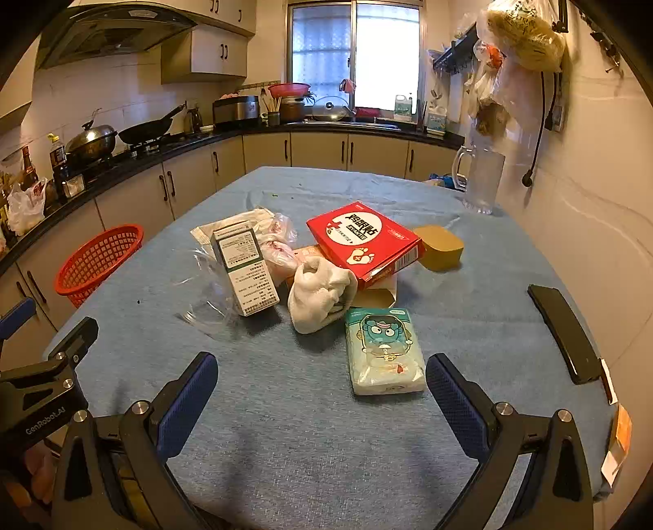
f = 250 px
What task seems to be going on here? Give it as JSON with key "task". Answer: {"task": "picking up or sorting items on a cloth-covered table with grippers"}
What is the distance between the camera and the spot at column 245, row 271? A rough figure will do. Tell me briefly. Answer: Its depth is about 203 mm.
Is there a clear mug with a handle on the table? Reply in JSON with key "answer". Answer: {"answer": "yes"}
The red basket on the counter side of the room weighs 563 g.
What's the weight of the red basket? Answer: 563 g
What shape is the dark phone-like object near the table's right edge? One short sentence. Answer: It is a flat, elongated rectangle.
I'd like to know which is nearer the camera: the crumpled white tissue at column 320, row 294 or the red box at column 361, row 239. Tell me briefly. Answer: The crumpled white tissue is closest.
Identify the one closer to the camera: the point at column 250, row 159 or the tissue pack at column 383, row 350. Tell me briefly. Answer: the tissue pack at column 383, row 350
